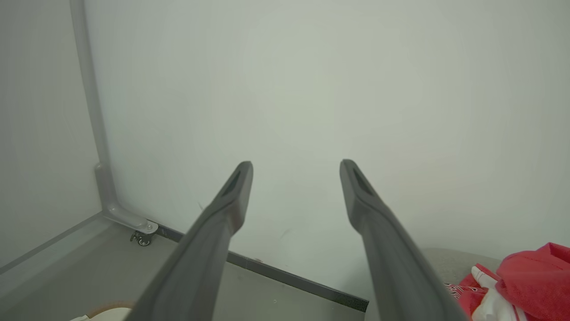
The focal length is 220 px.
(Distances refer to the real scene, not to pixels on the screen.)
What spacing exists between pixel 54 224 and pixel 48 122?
0.943 ft

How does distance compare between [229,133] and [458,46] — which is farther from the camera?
[229,133]

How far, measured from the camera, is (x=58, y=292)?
56.8cm

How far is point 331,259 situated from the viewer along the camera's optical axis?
1.708ft

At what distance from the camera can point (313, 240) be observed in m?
0.514

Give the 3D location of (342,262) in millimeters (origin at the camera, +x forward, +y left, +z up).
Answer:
(518, -133, -200)

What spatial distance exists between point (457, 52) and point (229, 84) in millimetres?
396

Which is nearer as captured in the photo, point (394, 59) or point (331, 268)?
point (394, 59)

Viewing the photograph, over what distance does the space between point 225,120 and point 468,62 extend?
1.438 feet

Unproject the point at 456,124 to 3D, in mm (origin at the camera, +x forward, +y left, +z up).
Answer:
(370, -289, 91)

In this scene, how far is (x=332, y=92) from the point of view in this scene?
409 millimetres

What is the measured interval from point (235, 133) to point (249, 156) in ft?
0.187

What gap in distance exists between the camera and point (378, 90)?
38.9 centimetres

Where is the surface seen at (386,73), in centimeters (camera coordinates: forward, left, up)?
(37.7, -17.2, 17.8)

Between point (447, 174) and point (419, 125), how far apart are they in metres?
0.106

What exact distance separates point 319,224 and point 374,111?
0.854ft

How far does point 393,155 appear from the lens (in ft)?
1.365

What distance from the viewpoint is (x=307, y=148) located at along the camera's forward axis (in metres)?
0.456

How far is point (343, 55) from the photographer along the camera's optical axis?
0.384 meters

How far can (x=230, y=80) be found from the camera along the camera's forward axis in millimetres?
437

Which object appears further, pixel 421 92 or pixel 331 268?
pixel 331 268
